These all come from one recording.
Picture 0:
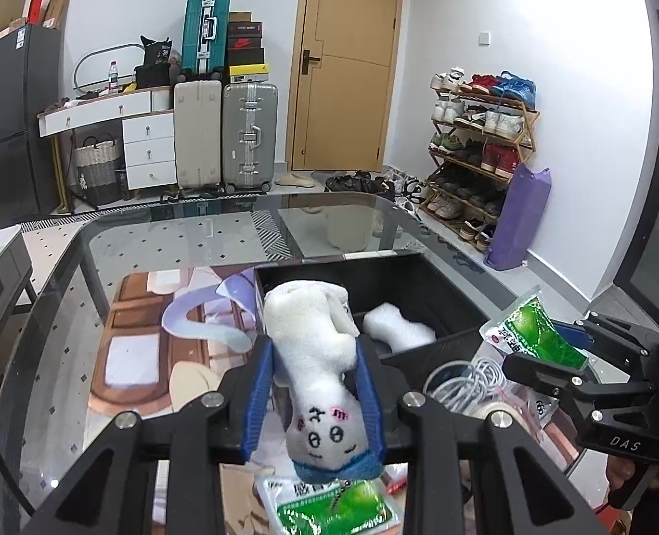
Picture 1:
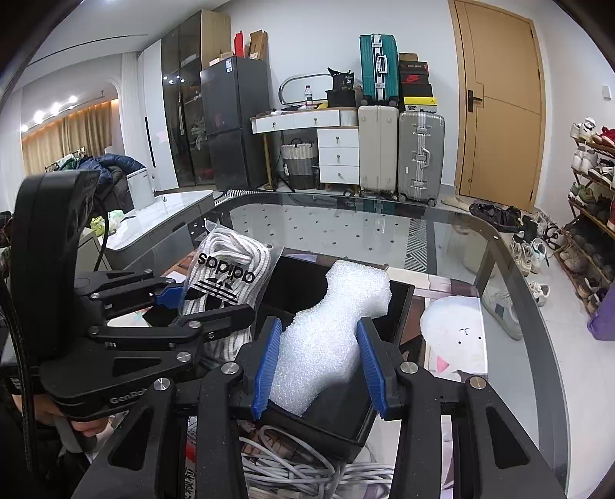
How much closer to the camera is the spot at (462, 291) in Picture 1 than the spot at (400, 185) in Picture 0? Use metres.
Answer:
1.865 m.
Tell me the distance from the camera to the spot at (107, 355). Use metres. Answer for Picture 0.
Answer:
0.219 m.
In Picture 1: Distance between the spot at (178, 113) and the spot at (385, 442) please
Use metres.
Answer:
3.250 m.
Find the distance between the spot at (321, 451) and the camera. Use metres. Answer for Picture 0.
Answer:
0.092 m.
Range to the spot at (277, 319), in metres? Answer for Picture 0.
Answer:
0.121 m.
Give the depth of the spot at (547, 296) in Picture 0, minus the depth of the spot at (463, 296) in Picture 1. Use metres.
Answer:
0.979 m.
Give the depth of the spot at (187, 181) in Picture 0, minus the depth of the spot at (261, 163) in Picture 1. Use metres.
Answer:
-0.498 m.
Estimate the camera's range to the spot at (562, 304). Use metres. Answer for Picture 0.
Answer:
1.194 m.
